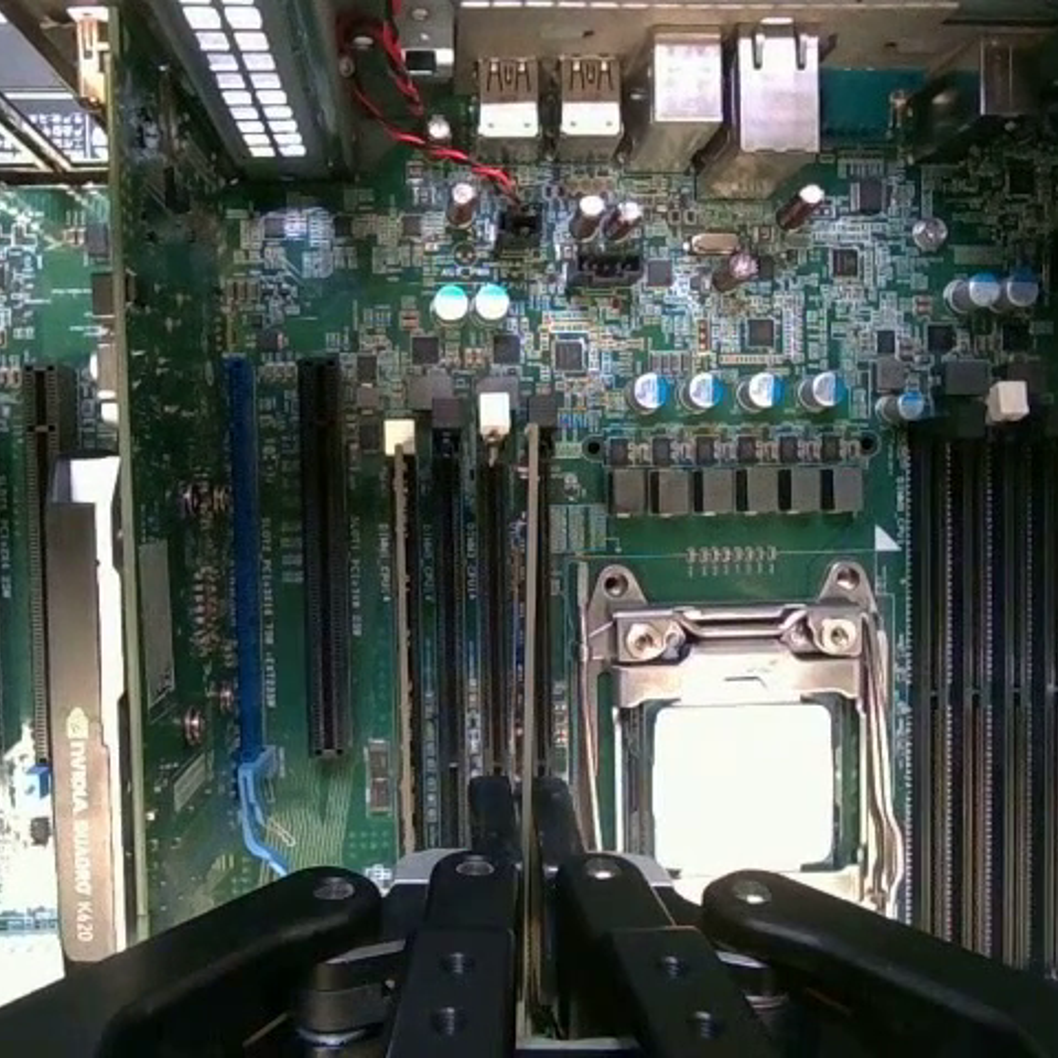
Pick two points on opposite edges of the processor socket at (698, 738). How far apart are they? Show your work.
Physical size ≈ 7.3 cm
Endpoints: (582, 740), (888, 737)
Size in pixels = √((888 - 582)² + (740 - 737)²) = 306 px
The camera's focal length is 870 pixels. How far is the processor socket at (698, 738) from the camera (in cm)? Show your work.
Distance = focal length · physical size / size in pixels = 870 · 7.3 / 306 = 20.8 cm
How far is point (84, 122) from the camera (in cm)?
20.1
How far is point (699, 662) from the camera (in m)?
0.201
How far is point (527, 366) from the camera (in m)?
0.203
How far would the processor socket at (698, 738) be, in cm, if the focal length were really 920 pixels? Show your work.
Distance = focal length · physical size / size in pixels = 920 · 7.3 / 306 = 21.9 cm
